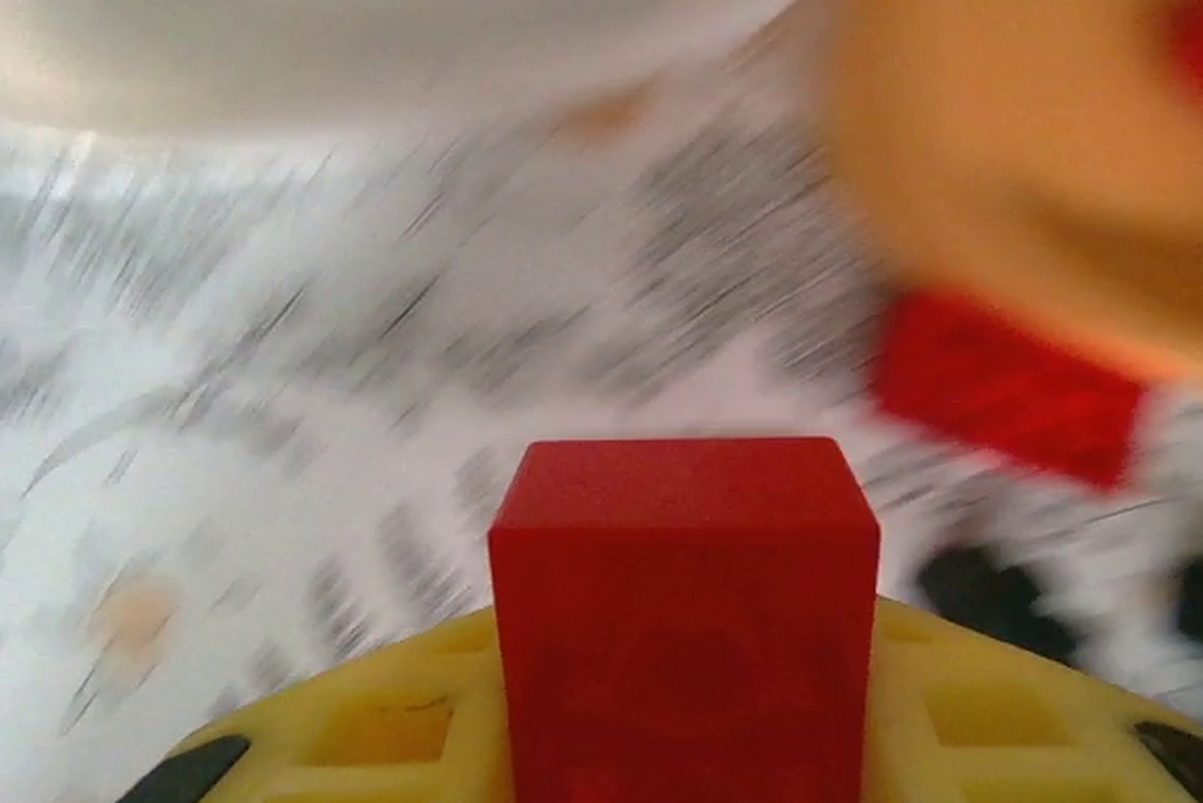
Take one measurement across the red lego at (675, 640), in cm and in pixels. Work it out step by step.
Actual size ≈ 2.9 cm
Opposite edges: (501, 640), (870, 640)
Size in the image = 870 - 501 = 369 px
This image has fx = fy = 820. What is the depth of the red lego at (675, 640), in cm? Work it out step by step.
Distance = focal length * actual size / size in the image = 820 * 2.9 / 369 = 6.4 cm
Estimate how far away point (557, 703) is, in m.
0.064
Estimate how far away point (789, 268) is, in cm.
19.2
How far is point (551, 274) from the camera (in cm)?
17.9
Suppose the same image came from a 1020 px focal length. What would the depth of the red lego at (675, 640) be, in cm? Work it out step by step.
Distance = focal length * actual size / size in the image = 1020 * 2.9 / 369 = 8.0 cm
